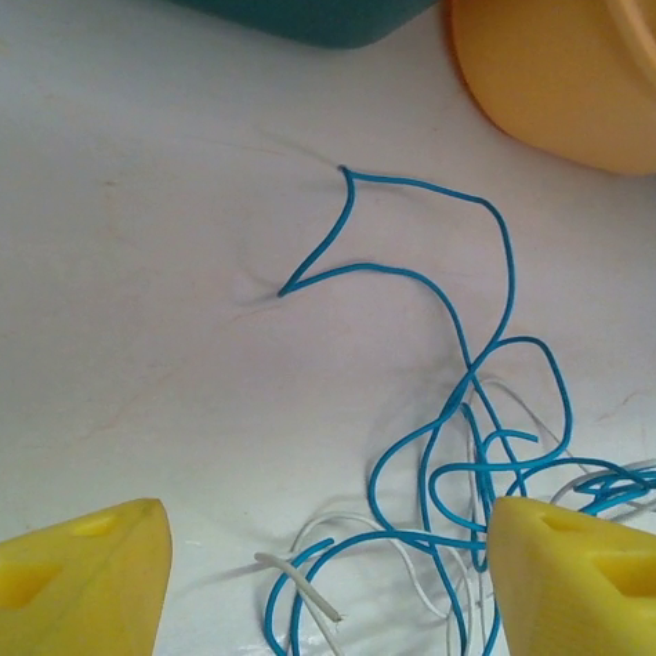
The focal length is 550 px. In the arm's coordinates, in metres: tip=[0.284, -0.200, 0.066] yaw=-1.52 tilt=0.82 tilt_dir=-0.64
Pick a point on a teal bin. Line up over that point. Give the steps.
Teal bin: at (321, 20)
Where the gripper would land: (212, 490)
Offset right in the picture ≈ 0.017 m
Offset up in the picture ≈ 0.120 m
Picture right, in the arm's axes = (cos(yaw), sin(yaw)) = (cos(-1.52), sin(-1.52)) = (0.051, -0.999)
Picture up, in the arm's axes = (-sin(yaw), cos(yaw)) = (0.999, 0.051)
Move = offset right · picture right + offset up · picture up = 0.017 · (0.051, -0.999) + 0.120 · (0.999, 0.051) = (0.121, -0.011) m
New position = tip + move = (0.284, -0.200) + (0.121, -0.011) = (0.405, -0.211) m
Distance to move = √(0.121² + (-0.011)²) = 0.121 m
Lined up to begin with (within 0.02 m)? 0.121 ≥ 0.02, so no
